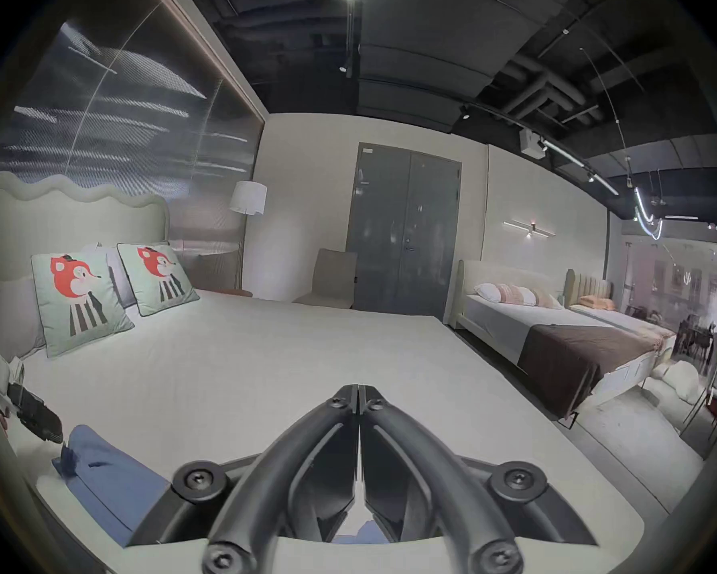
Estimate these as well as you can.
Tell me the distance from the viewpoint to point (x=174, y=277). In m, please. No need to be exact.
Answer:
Looks like 1.0 meters.
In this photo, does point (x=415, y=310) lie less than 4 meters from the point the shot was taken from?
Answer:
Yes
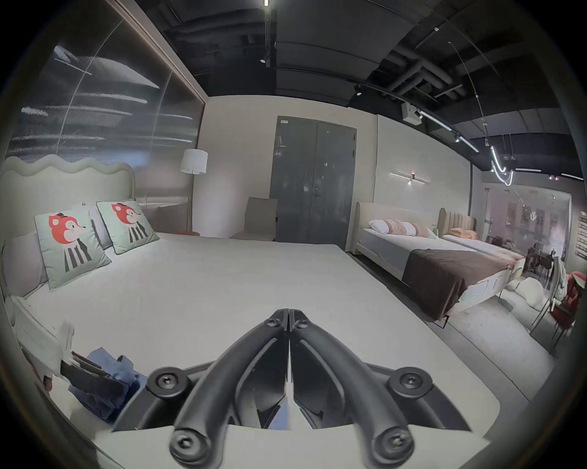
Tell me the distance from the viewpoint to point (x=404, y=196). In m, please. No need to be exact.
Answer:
Looks like 3.0 meters.
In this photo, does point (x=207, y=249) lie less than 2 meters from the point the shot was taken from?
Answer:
Yes
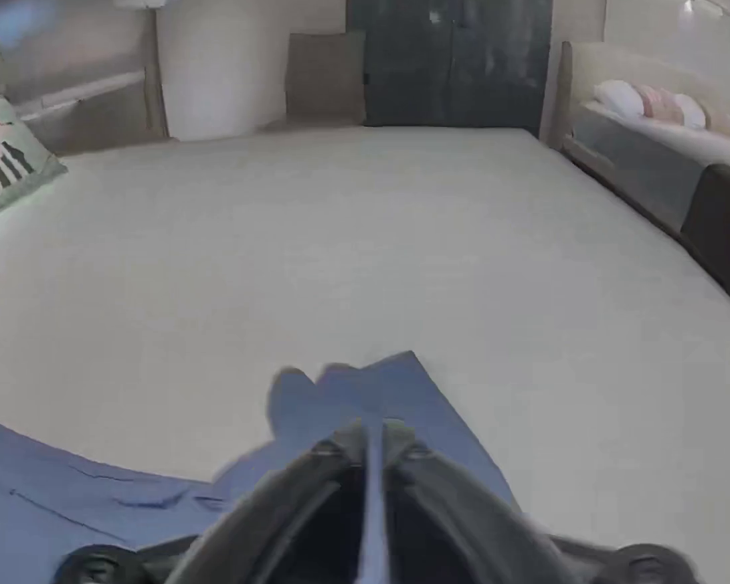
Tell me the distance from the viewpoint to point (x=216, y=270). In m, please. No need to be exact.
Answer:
Looks like 0.4 meters.
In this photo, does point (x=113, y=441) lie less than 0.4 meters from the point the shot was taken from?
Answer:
Yes
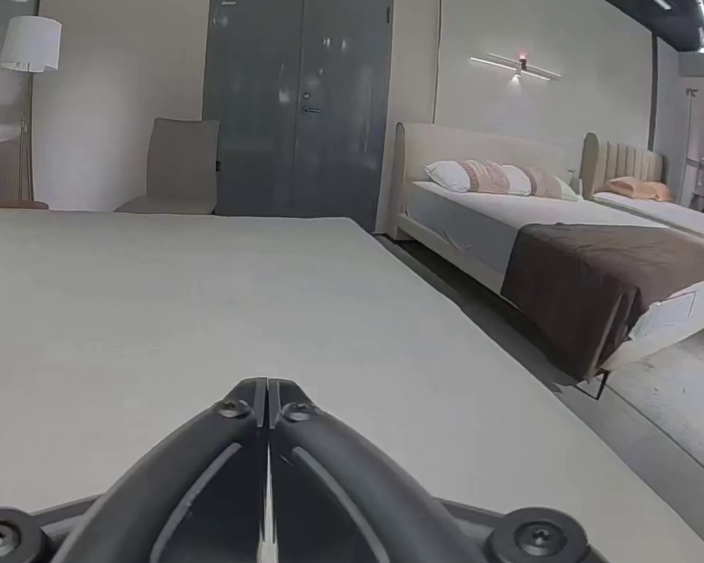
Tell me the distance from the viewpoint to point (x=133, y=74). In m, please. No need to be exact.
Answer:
Looks like 2.2 meters.
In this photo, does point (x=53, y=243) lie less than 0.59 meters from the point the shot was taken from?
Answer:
No
